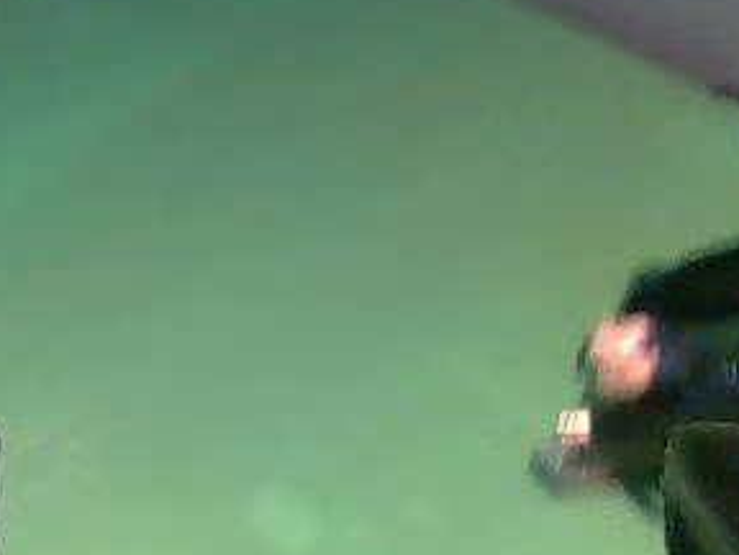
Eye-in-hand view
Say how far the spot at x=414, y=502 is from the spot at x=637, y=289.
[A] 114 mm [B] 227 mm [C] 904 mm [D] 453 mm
A
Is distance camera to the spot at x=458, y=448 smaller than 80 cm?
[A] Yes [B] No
A
